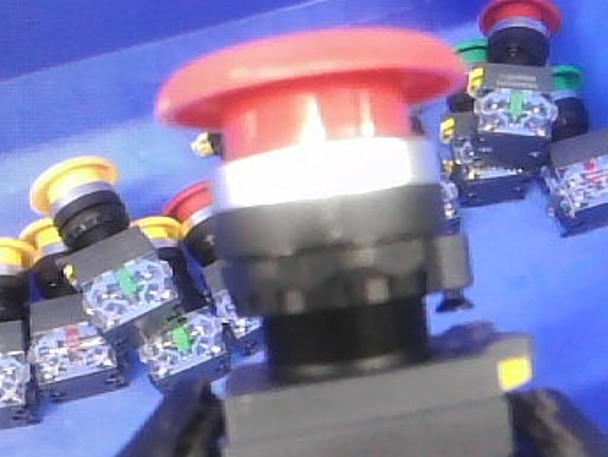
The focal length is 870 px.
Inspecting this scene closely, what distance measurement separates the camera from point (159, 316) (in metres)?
0.366

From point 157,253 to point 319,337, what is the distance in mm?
267

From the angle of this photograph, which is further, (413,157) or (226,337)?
(226,337)

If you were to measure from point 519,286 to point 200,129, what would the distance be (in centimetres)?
31.3

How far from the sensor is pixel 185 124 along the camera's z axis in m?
0.116

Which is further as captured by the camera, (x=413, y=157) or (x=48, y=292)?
(x=48, y=292)

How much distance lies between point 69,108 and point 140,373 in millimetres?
151

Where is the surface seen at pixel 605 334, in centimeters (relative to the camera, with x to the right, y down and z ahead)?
(14.0, 4.9, 39.4)

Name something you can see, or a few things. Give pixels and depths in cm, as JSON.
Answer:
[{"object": "red button", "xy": [330, 306], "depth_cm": 10.2}]

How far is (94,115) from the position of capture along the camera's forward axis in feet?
1.512

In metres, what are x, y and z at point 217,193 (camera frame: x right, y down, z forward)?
(-0.011, -0.004, 0.112)

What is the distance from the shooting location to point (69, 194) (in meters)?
0.376

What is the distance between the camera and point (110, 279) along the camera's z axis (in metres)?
0.360

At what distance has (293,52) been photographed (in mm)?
104

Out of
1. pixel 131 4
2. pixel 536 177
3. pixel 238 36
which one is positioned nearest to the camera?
pixel 536 177

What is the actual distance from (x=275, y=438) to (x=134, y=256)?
0.891ft

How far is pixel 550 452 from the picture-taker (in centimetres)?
9.9

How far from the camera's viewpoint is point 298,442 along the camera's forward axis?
0.325 feet
